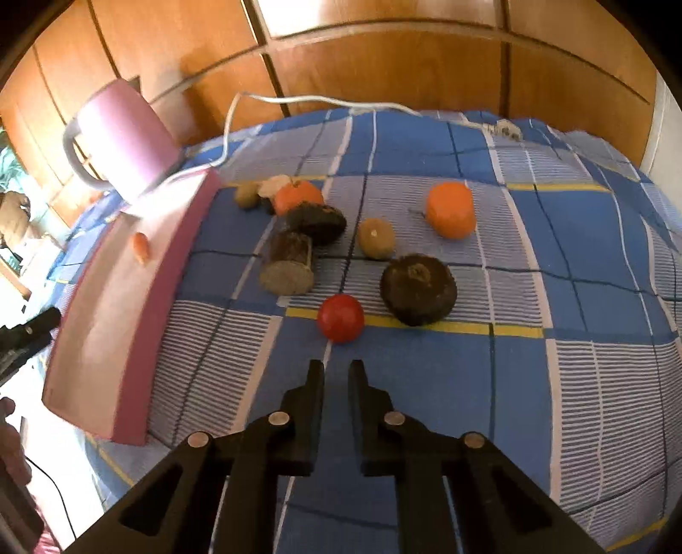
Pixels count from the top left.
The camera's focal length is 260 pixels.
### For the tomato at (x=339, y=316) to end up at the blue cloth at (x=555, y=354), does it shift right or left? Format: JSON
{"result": "right"}

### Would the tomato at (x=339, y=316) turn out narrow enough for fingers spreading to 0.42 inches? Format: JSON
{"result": false}

